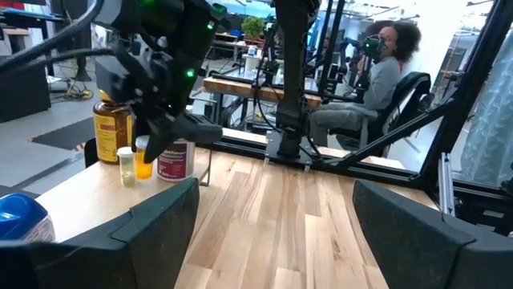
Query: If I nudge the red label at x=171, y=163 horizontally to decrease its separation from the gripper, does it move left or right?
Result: right
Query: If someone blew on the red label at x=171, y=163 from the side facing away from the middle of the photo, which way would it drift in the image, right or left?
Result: right
